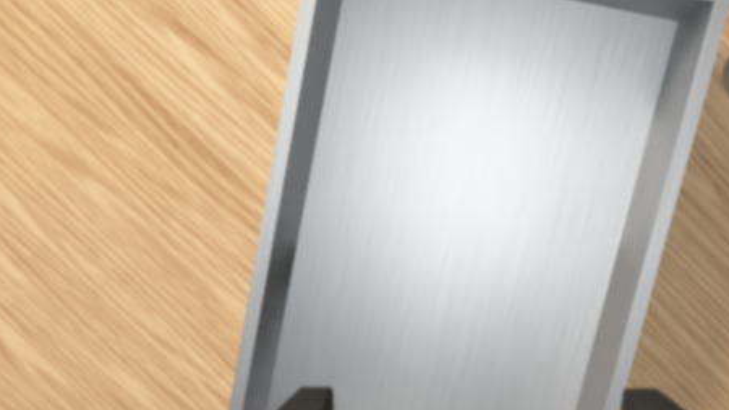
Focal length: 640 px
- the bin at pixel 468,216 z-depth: 13.0 inches
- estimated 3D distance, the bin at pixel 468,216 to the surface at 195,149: 5.9 inches
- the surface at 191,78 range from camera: 13.7 inches
